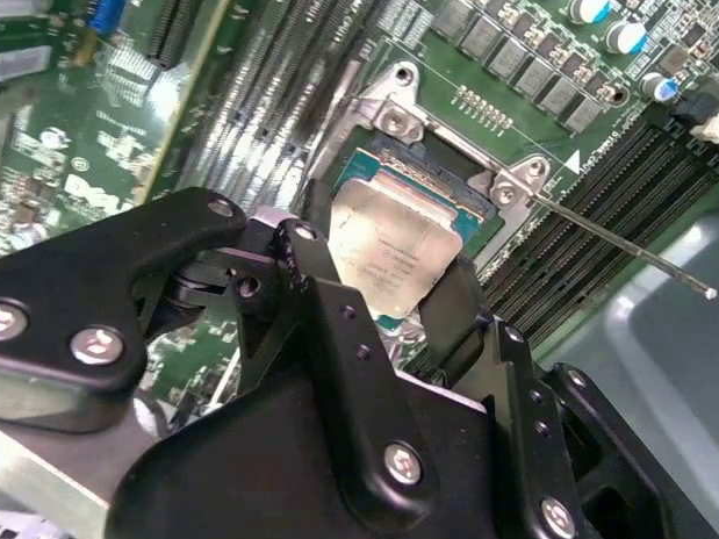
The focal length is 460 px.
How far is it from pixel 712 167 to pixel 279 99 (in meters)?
0.144

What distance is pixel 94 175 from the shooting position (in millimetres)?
168

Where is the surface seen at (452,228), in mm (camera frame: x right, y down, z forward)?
(29, -13, 145)

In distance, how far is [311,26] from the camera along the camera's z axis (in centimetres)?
13.9

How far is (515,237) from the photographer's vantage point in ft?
0.572

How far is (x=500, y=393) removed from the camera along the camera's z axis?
99 mm

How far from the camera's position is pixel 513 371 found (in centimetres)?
10.3

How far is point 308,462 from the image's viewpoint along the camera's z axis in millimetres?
66

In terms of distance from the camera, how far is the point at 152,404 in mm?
213

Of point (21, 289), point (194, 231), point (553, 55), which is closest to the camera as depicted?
point (21, 289)

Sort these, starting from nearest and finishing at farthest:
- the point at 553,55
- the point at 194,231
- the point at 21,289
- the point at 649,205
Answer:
the point at 21,289 → the point at 194,231 → the point at 553,55 → the point at 649,205

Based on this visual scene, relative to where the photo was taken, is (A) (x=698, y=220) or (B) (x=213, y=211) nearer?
(B) (x=213, y=211)

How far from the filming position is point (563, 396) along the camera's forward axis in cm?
11.2

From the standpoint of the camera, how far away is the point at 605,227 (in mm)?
170

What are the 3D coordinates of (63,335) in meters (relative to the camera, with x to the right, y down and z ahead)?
(-0.040, 0.009, 0.061)

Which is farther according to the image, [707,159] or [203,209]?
[707,159]

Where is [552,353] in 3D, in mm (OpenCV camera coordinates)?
(84, 37, 202)

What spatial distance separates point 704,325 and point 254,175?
6.32 inches

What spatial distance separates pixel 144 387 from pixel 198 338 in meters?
0.045

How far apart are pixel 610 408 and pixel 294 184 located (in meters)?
0.119

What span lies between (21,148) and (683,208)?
0.787 ft

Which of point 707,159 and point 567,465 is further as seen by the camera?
point 707,159
